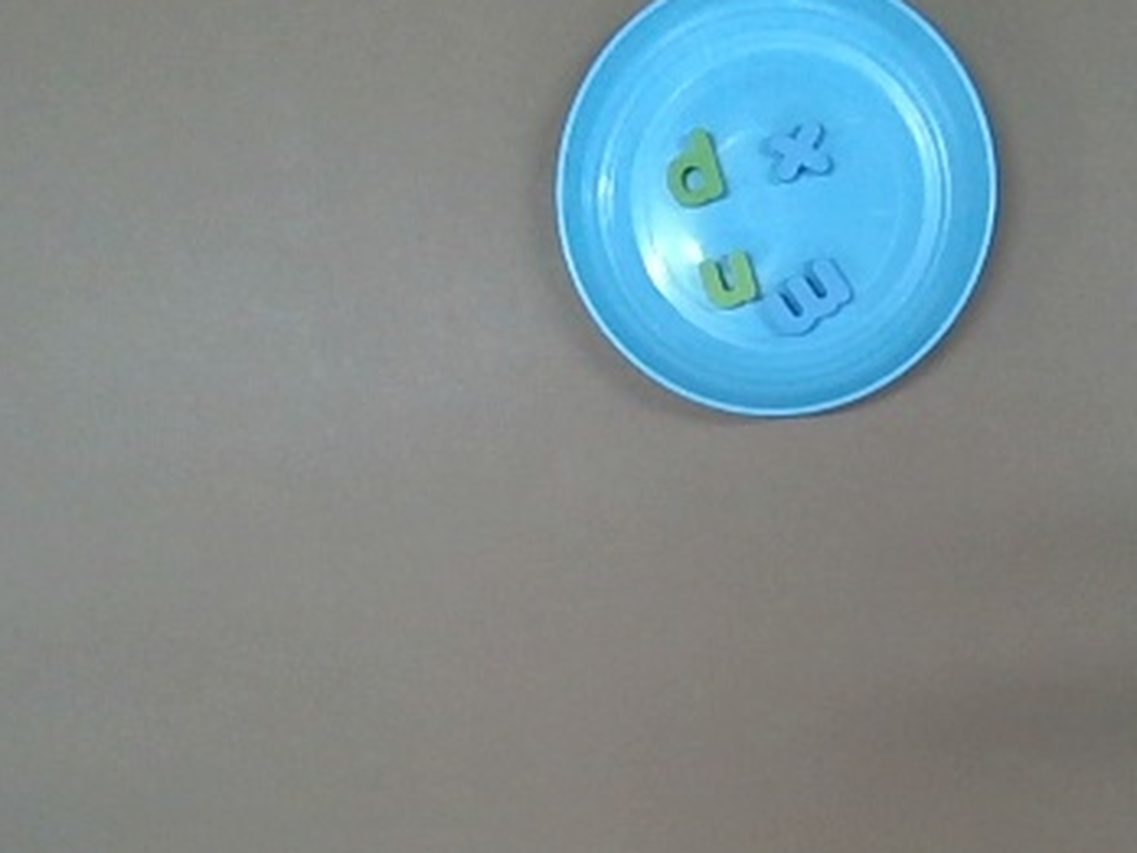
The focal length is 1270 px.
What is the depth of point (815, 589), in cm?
62.8
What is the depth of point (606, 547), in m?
0.629
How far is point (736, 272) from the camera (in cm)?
59.9
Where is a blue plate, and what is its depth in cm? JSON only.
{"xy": [779, 151], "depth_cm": 59.1}
